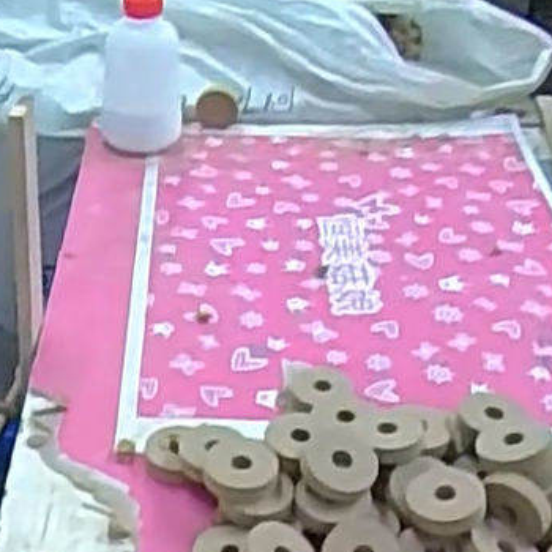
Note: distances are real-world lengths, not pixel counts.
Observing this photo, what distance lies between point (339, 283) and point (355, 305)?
0.077 ft

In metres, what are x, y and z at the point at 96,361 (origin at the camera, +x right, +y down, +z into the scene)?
(-0.102, 0.049, 0.615)

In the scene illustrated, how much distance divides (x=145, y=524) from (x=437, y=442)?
148 mm

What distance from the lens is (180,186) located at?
2.620ft

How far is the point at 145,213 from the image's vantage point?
748 mm

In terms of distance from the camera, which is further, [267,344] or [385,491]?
[267,344]

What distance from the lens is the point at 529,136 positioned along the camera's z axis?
2.857 ft

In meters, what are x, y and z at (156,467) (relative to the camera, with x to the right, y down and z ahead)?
(-0.059, 0.094, 0.533)

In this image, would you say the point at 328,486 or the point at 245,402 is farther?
the point at 245,402

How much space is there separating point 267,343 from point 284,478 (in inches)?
5.63

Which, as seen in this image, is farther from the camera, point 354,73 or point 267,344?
point 354,73

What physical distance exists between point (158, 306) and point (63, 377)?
0.281 ft

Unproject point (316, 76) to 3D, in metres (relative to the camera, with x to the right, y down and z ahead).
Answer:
(0.032, -0.160, 0.888)

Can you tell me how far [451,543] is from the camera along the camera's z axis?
1.615 feet

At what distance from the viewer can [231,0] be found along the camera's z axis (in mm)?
942

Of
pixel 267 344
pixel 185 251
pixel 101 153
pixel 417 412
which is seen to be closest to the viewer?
pixel 417 412

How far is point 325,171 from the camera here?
827 millimetres

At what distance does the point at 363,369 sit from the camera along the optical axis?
0.62m

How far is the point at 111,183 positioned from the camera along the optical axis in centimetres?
80.3

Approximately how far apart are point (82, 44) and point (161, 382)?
1.374 ft

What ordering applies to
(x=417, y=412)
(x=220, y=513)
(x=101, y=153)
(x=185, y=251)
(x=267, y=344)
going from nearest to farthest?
(x=220, y=513)
(x=417, y=412)
(x=267, y=344)
(x=185, y=251)
(x=101, y=153)

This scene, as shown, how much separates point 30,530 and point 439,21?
0.59 metres

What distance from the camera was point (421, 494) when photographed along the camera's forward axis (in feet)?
1.65
